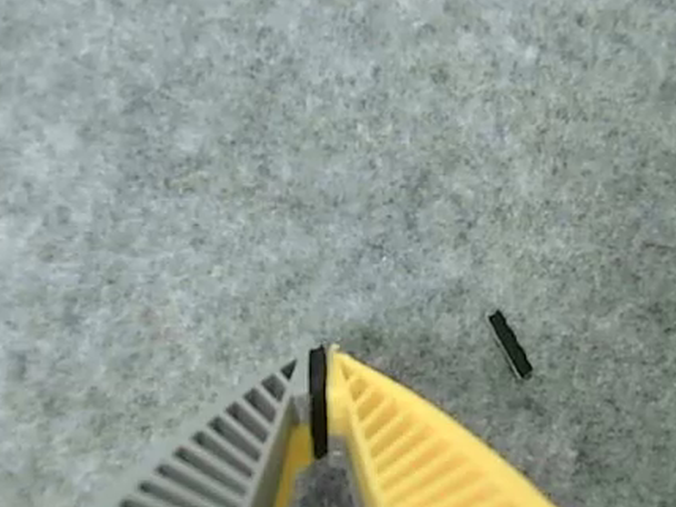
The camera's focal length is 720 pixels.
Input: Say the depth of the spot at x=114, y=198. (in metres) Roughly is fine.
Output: 0.13 m
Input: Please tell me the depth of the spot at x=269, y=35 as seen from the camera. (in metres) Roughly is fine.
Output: 0.13 m
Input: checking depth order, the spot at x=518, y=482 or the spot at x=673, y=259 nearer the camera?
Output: The spot at x=518, y=482
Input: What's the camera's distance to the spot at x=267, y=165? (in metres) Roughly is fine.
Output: 0.13 m
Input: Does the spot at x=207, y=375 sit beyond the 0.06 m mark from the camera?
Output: Yep
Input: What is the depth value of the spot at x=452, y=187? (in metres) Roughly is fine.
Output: 0.13 m
